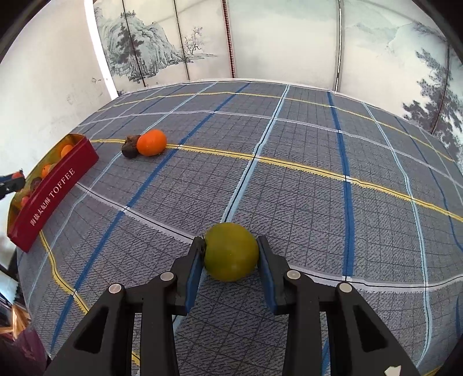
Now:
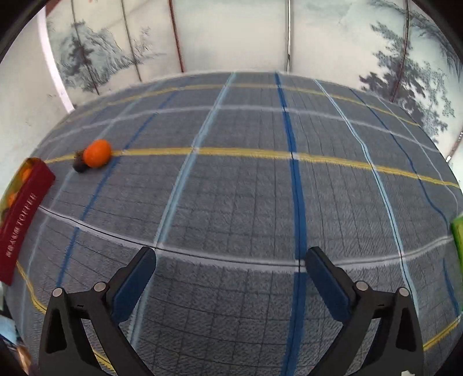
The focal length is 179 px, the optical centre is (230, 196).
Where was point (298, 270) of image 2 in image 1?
hidden
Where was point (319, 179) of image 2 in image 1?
[367, 204]
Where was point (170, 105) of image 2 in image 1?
[228, 108]
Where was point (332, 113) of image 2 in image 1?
[379, 140]
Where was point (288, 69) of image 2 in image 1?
[337, 87]
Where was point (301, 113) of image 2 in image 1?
[353, 137]
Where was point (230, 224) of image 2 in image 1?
[288, 234]
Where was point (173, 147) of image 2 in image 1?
[234, 151]
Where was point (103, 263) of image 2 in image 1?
[149, 253]
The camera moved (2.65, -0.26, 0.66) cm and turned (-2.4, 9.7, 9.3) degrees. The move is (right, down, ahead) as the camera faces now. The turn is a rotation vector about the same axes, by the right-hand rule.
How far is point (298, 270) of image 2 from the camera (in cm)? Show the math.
Same point in image 1: hidden, so can't triangulate
Depth by eye: about 10.6 cm
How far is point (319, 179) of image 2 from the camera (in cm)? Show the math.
Same point in image 1: (367, 204)
Lens distortion: too large to triangulate
Depth by eye: about 15.1 cm
